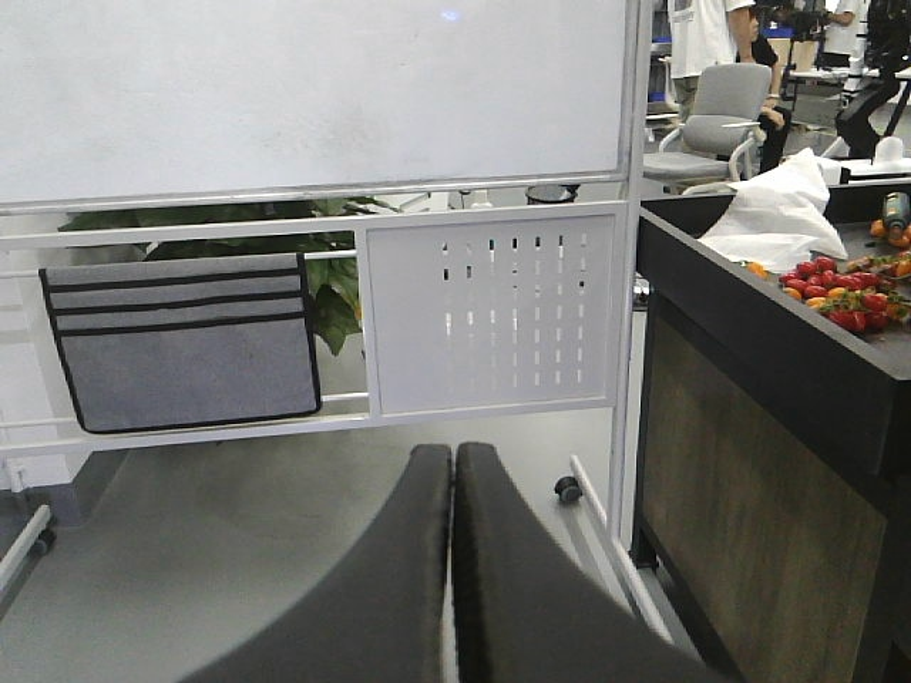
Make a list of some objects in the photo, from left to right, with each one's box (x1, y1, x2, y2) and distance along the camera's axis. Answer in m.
white rolling whiteboard: [0, 0, 632, 203], 1.028 m
gray fabric pouch: [40, 253, 322, 434], 1.158 m
white plastic bag: [700, 148, 847, 272], 1.179 m

